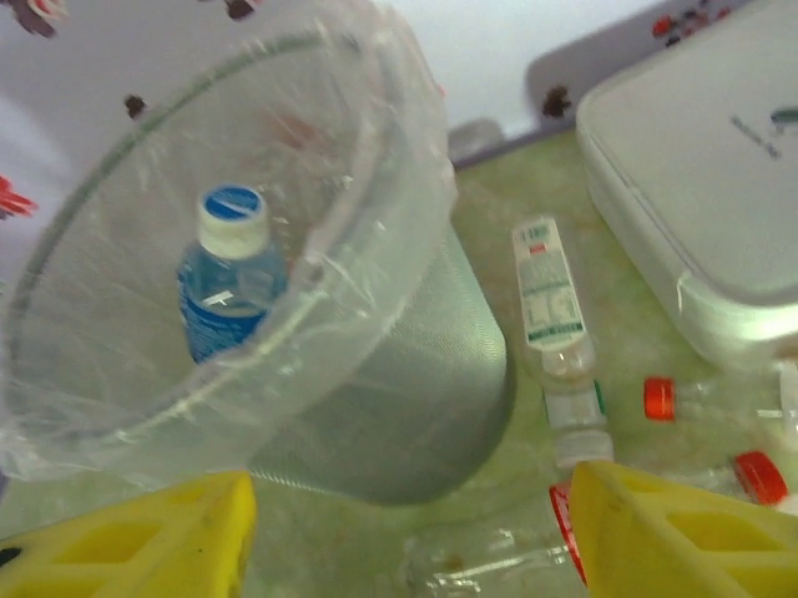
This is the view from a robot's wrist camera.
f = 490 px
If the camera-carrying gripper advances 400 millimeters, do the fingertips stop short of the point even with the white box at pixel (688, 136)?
No.
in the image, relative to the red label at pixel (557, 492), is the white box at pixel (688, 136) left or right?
Right.
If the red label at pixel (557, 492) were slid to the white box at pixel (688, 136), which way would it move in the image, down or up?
Up.
